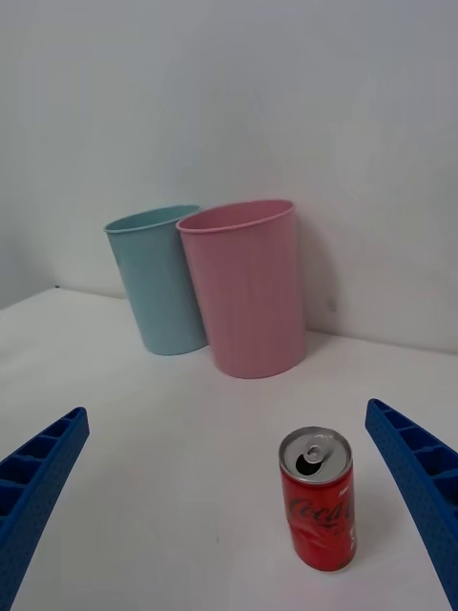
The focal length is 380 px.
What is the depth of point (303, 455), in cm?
27.2
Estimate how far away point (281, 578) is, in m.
0.29
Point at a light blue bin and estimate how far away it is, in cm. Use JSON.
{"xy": [150, 258], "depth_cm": 56.0}
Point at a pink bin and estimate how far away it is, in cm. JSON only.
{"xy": [245, 274], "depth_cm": 46.9}
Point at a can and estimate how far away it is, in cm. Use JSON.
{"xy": [317, 474], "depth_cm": 25.6}
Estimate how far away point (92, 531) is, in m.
0.36
